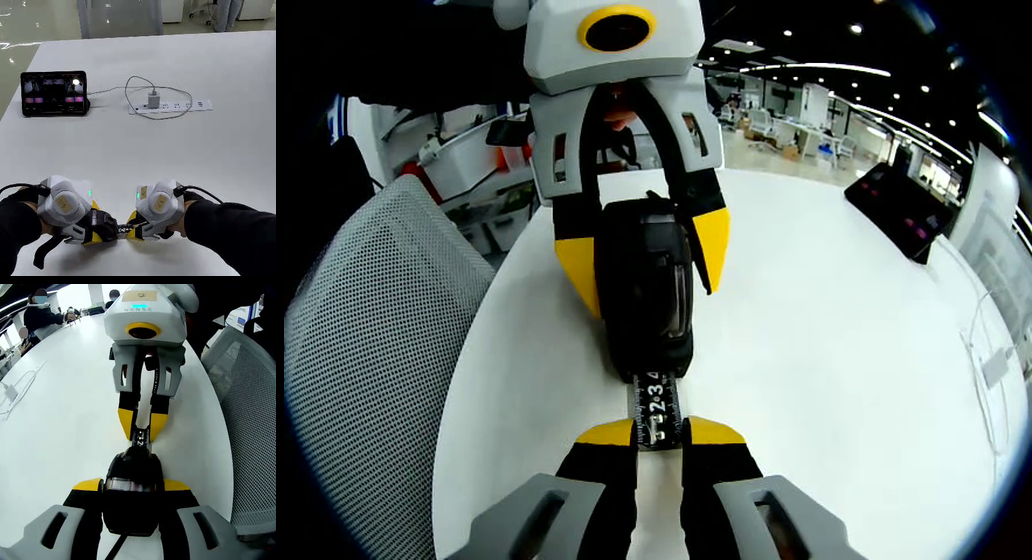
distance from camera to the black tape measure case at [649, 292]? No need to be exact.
110 mm.
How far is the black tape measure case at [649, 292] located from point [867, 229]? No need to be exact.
407 mm.
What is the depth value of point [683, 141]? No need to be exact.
108 mm.
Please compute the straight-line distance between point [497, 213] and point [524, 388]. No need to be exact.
1488 mm.
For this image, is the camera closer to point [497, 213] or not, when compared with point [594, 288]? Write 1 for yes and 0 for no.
0
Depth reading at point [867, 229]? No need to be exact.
295 mm.
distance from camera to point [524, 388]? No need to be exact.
143 mm.
